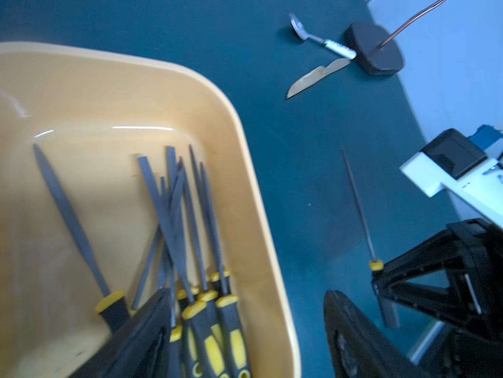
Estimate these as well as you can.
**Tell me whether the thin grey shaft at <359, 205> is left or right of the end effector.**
Right.

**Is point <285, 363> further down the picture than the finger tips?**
Yes.

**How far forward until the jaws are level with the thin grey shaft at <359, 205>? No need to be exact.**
21 centimeters.

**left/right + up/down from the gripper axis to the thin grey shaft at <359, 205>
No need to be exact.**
16 centimeters right and 8 centimeters down.

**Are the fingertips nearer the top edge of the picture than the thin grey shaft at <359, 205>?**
No.

